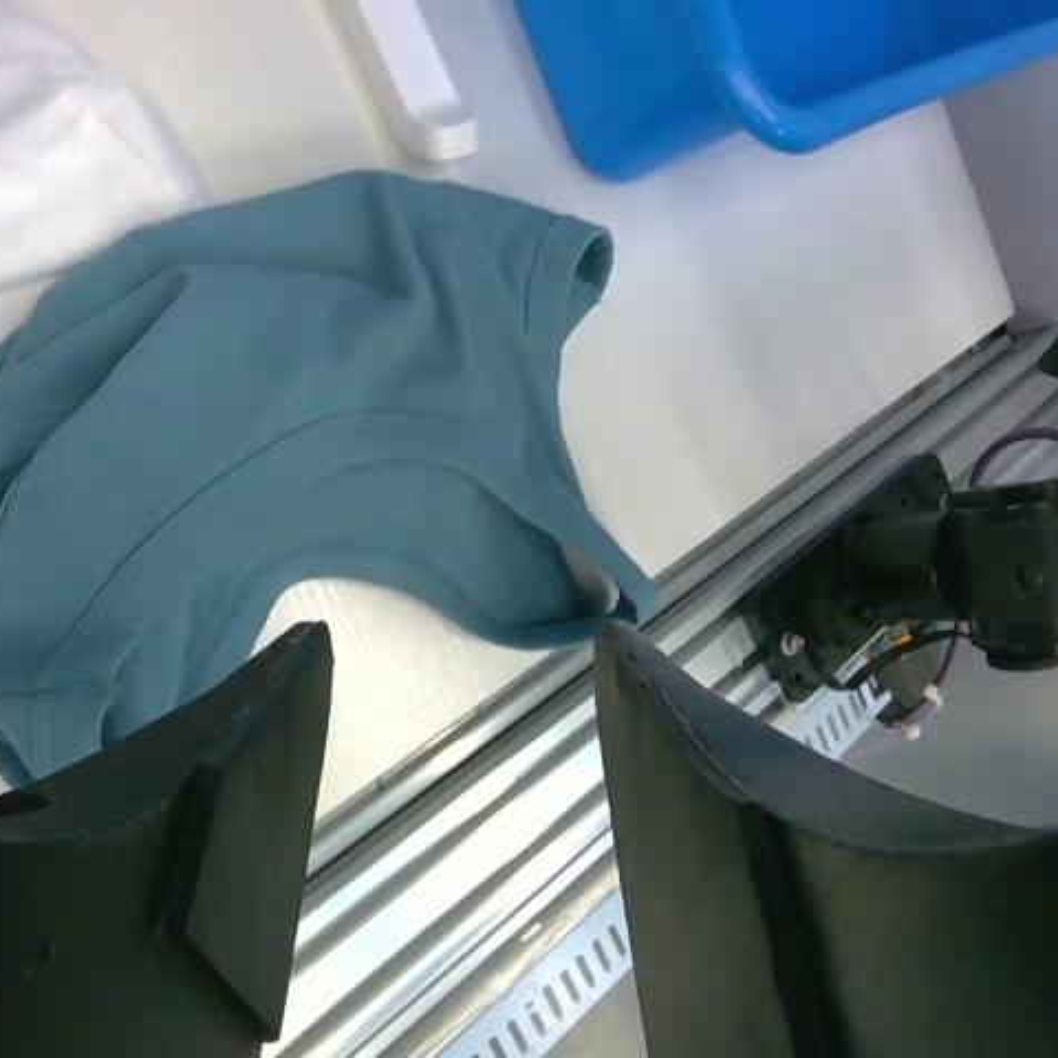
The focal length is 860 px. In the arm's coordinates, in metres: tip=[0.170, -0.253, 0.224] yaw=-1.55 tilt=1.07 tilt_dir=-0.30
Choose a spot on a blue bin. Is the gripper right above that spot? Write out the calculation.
Blue bin: at (651, 78)
Going straight down, the gripper lands at: (214, 635)
Gap right in the image ≈ 0.164 m
Gap up in the image ≈ 0.236 m
Image right, in the arm's axes = (cos(yaw), sin(yaw)) = (cos(-1.55), sin(-1.55)) = (0.021, -1.000)
Image up, in the arm's axes = (-sin(yaw), cos(yaw)) = (1.000, 0.021)
Move = gap right · image right + gap up · image up = 0.164 · (0.021, -1.000) + 0.236 · (1.000, 0.021) = (0.239, -0.159) m
New position = tip + move = (0.170, -0.253) + (0.239, -0.159) = (0.409, -0.412) m
Length of the move = √(0.239² + (-0.159)²) = 0.287 m
Lined up (within 0.02 m)? 0.287 ≥ 0.02, so no
